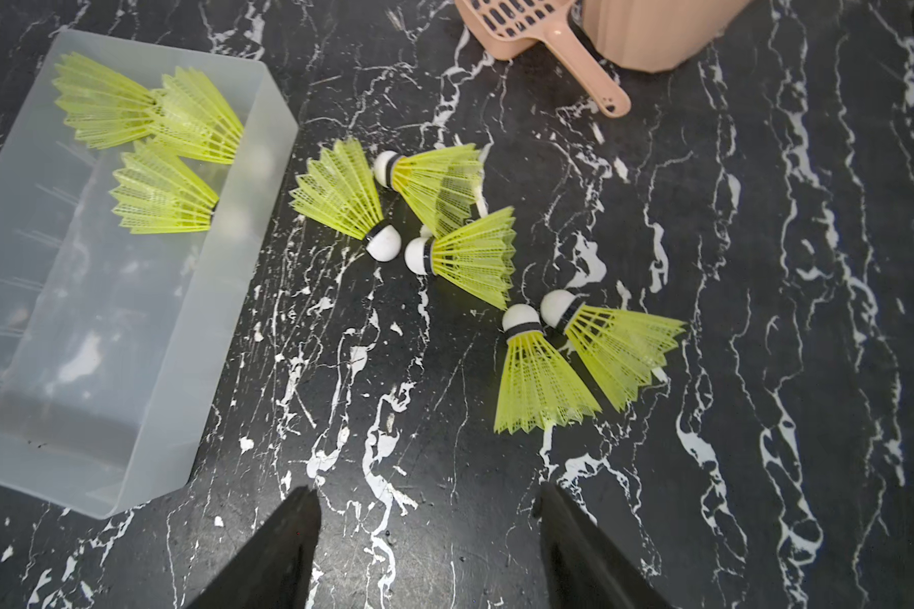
Tool tip moves 20 in along its heading. Still short of the shuttlecock seen at (336,197) afterwards? Return a boolean.

false

Does the translucent frosted storage box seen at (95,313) lie left or right of the jaws?

left

If I wanted my jaws lined up with the shuttlecock seen at (336,197), how far would I slide sideways?

left by 2.6 in

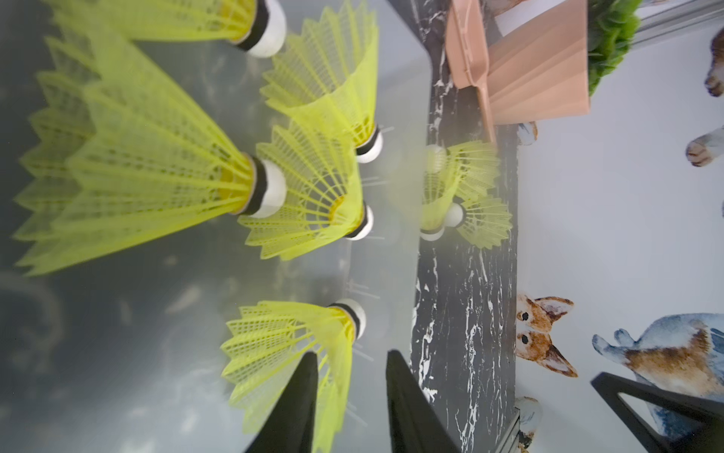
Tool tip moves 2 in along its heading. Still short of the pinched shuttlecock seen at (277,331) afterwards? Return a boolean.

false

Does the pinched shuttlecock seen at (277,331) lie left or right of the jaws?

left

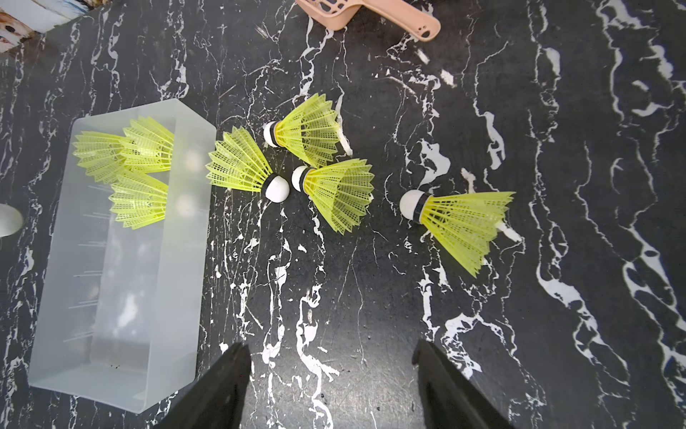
Tool tip moves 2.4 in along its heading. Still short of the pinched shuttlecock seen at (461,219) afterwards? Return a boolean.

true

Does the pinched shuttlecock seen at (461,219) lie left or right of the jaws?

right

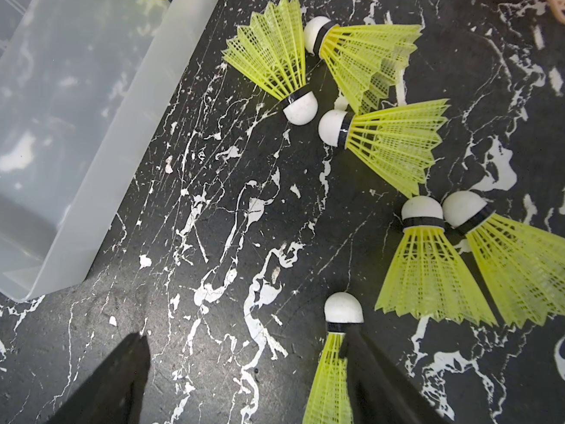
Tool tip moves 4 in along its heading. Still short of the translucent frosted storage box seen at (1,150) afterwards? Return a boolean.

true

Does the shuttlecock seen at (541,272) lie left or right of the jaws?

right

